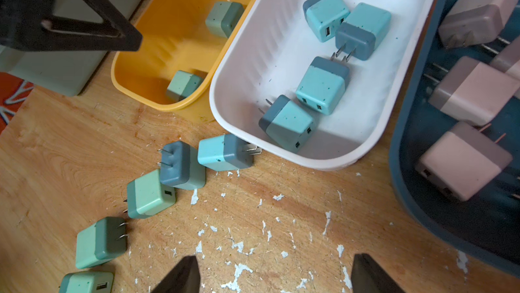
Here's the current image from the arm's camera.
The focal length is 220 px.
Would you disagree or agree with calling it a mistake to say the teal plug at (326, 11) is left of the gripper from the camera's view? agree
Suppose a check flags an error unless the teal plug sits right of the gripper from the camera's view. Would the check pass? yes
If you stood where the camera is, facing the same way, which way, right or left, would you turn your head to look straight at the blue tray at (480, 226)? right
